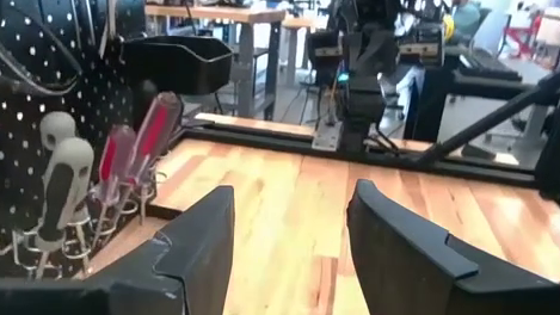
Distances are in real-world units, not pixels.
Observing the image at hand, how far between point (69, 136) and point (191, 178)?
410 mm

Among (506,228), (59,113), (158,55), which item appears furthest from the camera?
(506,228)

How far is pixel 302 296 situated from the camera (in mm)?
447

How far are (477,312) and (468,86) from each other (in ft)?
4.266

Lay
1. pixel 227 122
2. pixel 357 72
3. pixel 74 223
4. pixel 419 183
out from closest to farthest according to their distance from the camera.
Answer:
pixel 74 223 < pixel 357 72 < pixel 419 183 < pixel 227 122

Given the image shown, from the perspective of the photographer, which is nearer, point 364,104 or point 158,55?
point 158,55

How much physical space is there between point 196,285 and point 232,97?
2554 millimetres

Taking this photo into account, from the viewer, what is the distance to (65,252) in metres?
0.342

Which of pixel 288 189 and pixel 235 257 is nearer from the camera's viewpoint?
pixel 235 257

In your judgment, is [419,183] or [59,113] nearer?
[59,113]

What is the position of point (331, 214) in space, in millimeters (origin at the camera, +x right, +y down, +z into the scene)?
(79, 88, 615)

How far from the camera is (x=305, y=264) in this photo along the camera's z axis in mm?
500

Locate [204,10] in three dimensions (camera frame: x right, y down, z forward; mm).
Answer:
(-449, -877, 2238)

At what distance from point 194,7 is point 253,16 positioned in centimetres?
39.8

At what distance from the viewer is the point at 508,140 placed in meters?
3.456

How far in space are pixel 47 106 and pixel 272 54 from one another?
8.180 feet

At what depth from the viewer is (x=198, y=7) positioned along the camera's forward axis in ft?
7.693

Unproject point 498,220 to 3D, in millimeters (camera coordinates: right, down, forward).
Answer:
(347, 99, 641)

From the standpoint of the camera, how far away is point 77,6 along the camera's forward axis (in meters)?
0.349

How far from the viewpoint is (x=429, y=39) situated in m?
0.499

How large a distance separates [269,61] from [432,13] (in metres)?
2.274

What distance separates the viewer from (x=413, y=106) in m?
1.346

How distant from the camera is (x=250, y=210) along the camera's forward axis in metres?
0.606
